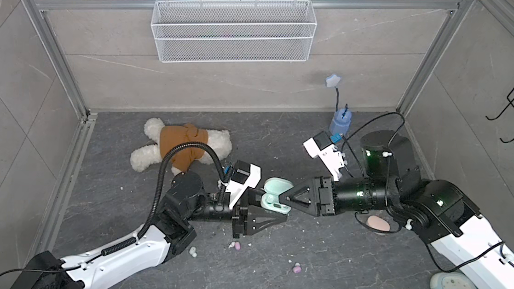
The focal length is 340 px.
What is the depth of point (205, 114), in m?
1.225
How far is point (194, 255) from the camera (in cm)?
88.5
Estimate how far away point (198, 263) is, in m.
0.879
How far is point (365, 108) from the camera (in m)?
1.271
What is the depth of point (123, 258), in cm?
51.6
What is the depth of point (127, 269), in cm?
52.6
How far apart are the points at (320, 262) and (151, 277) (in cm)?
43.9
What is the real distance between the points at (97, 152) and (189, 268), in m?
0.510
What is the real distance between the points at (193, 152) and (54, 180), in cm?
47.9
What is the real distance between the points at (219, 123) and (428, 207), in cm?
82.1
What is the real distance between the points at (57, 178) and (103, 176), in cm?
17.7
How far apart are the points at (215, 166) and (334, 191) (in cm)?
20.6
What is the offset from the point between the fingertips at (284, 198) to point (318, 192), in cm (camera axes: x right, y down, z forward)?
4.3, -2.2, -7.5
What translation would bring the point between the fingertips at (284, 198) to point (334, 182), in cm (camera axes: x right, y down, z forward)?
7.6, -3.8, -5.7
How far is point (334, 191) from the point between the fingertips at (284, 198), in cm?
10.3
